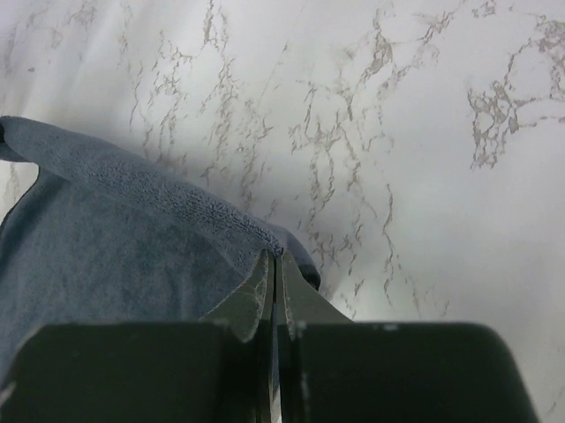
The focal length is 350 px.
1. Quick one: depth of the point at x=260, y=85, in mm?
~255 mm
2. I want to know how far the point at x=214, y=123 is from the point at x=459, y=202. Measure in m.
~0.178 m
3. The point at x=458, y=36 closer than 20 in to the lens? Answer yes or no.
yes
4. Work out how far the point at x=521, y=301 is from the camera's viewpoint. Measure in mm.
~169 mm
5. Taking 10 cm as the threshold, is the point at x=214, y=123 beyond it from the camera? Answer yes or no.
yes
